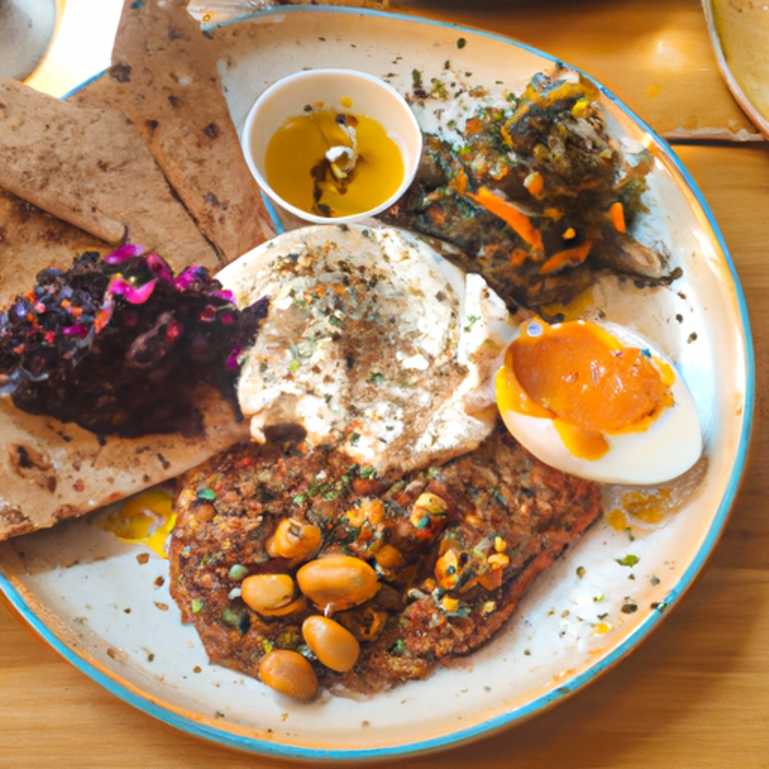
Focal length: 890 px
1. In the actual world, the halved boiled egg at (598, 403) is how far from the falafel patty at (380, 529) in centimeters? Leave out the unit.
6.9
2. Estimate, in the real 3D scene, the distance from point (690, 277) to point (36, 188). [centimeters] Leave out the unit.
19.2
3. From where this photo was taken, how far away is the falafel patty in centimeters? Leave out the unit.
24.4
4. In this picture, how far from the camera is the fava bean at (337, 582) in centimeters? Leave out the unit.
23.6
